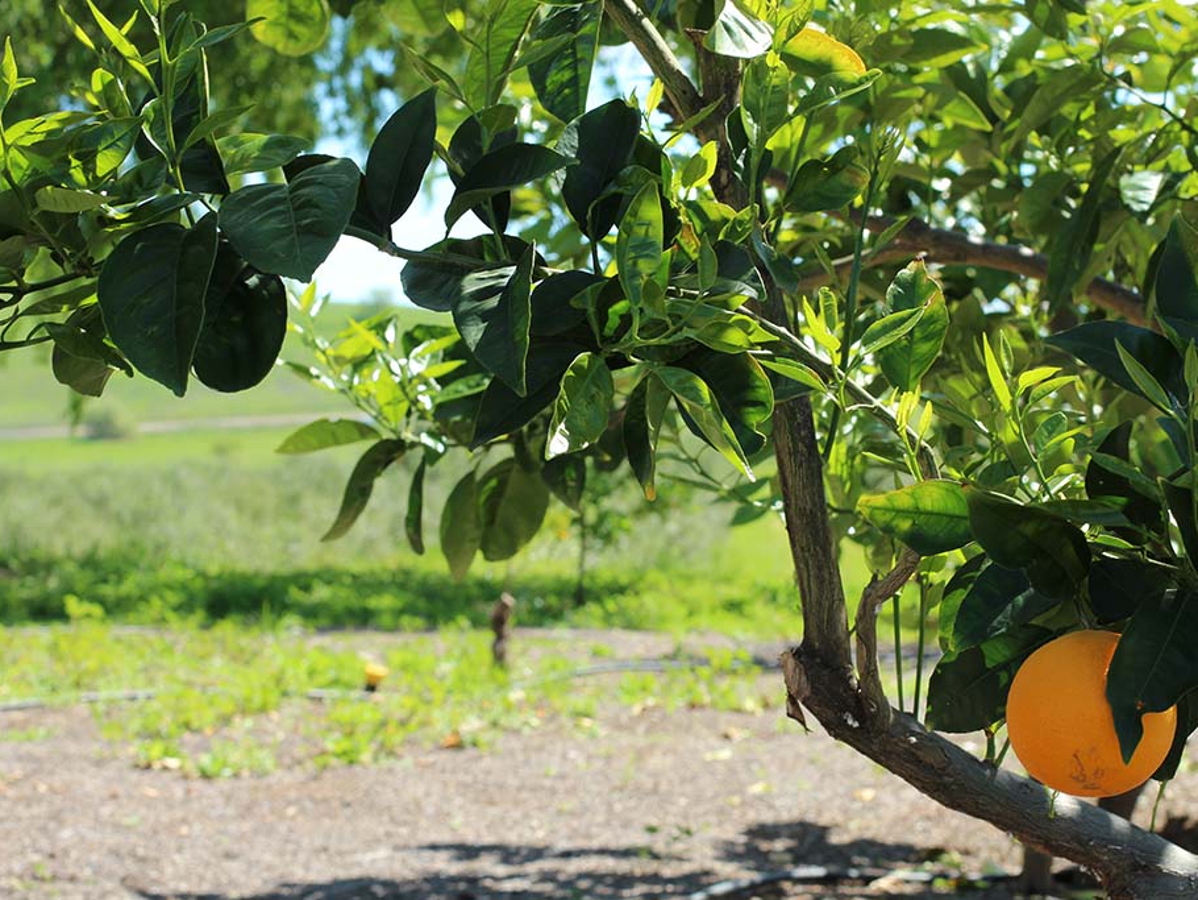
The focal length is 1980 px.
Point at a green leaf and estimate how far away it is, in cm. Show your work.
Pixel: (158, 297)
Opposite edges: (149, 377), (169, 223)
Size in the image = sqrt((169 - 149)**2 + (377 - 223)**2) = 155 px
Actual size ~ 6.9 cm
Distance from the camera = focal length * actual size / size in the image = 1980 * 6.9 / 155 = 88.1 cm
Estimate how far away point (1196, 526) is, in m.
0.920
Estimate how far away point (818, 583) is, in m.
1.081
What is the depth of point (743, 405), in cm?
91.3
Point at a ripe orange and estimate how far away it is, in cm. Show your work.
Pixel: (1078, 721)
Opposite edges: (1032, 654), (1126, 789)
Size in the image = sqrt((1126 - 1032)**2 + (789 - 654)**2) = 165 px
Actual size ~ 8.1 cm
Distance from the camera = focal length * actual size / size in the image = 1980 * 8.1 / 165 = 97.2 cm
